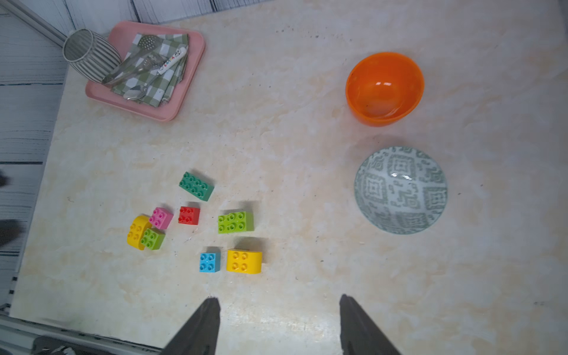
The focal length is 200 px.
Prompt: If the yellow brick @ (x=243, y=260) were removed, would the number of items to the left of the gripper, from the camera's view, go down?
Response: yes

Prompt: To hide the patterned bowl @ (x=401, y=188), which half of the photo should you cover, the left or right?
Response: right

